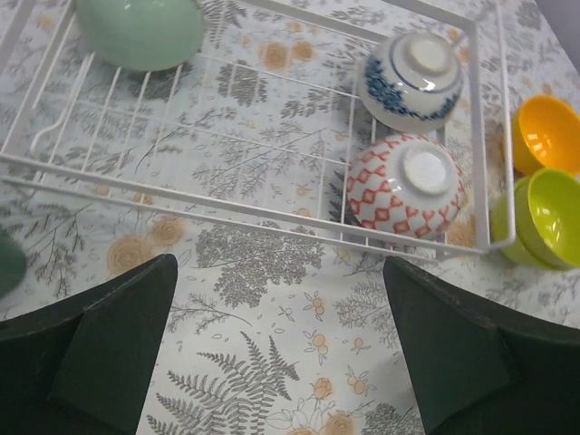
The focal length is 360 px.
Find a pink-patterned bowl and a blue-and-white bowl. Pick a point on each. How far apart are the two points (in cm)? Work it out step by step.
Pink-patterned bowl: at (405, 190), depth: about 30.9 cm
Blue-and-white bowl: at (411, 76), depth: about 35.0 cm
Gap in the image plane: about 11.9 cm
Depth gap = 35.0 - 30.9 = 4.1 cm
Total distance = sqrt(gap in the image plane^2 + depth gap^2) = sqrt(11.9^2 + 4.1^2) = 12.6 cm
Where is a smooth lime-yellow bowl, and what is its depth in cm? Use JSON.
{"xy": [546, 197], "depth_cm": 41.7}
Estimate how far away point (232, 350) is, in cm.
32.9
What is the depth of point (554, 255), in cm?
35.1
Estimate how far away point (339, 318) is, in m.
0.362
